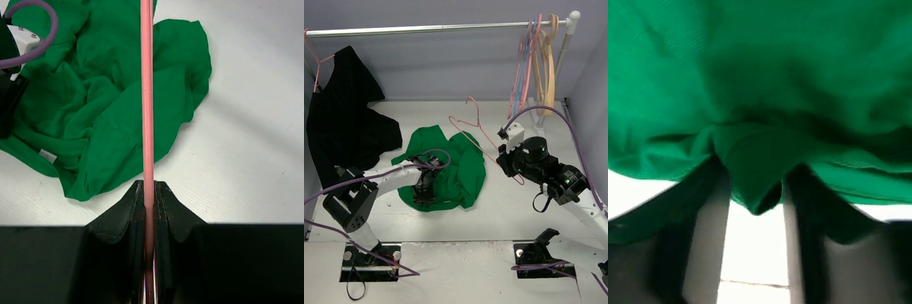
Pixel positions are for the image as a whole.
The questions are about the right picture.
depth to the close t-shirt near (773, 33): 9.8 centimeters
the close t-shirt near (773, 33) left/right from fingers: 0.7 centimeters to the right
